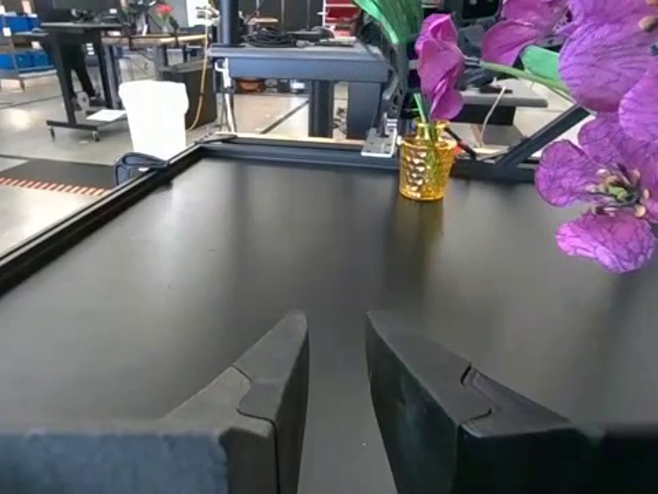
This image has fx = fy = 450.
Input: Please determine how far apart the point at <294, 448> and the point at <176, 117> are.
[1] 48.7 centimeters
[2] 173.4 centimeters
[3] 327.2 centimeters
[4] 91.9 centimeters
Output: 3
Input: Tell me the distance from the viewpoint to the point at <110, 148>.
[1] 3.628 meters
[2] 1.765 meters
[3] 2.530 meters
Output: 1
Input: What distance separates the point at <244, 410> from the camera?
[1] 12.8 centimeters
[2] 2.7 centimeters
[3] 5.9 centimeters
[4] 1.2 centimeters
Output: 3
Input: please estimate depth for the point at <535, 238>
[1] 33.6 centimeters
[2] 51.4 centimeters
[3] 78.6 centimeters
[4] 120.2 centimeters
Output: 2
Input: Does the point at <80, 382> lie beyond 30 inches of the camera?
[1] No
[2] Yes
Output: 1
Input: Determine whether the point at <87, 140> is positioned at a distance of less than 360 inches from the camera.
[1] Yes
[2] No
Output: 1
